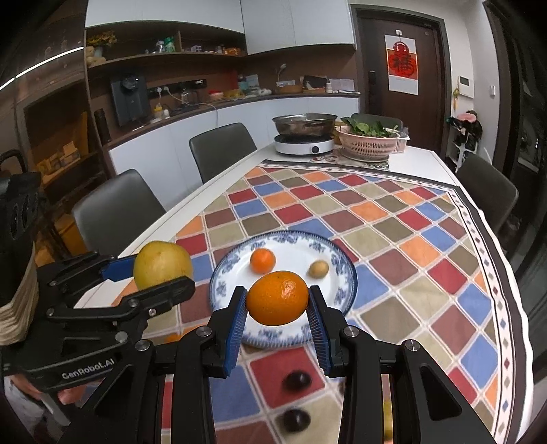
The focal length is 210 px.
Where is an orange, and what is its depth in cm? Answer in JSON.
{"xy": [278, 298], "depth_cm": 10.6}
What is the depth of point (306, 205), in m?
0.48
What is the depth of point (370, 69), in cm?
149.9
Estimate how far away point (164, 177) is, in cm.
101.0
